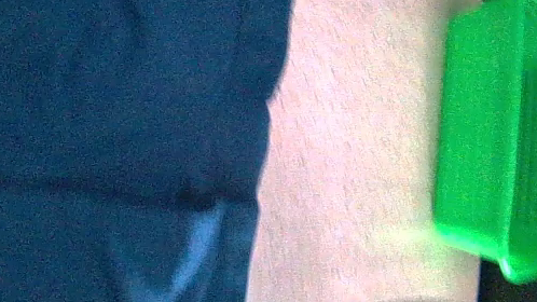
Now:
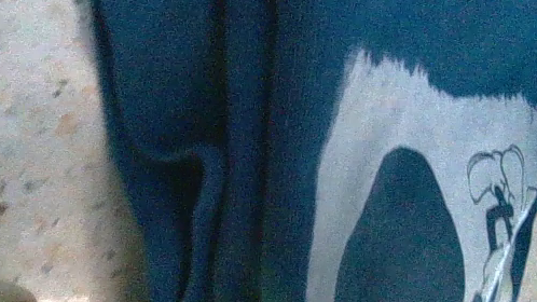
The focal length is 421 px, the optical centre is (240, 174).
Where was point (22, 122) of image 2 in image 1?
out of view
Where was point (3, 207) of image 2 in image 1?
out of view
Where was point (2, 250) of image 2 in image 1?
out of view
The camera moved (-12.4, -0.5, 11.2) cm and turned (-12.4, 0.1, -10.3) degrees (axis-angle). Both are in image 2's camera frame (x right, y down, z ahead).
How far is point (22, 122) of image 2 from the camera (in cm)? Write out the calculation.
In image 1: out of view, so can't triangulate
Depth ≈ 7.9 cm
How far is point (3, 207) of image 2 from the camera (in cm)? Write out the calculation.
In image 1: out of view, so can't triangulate
Depth ≈ 8.2 cm
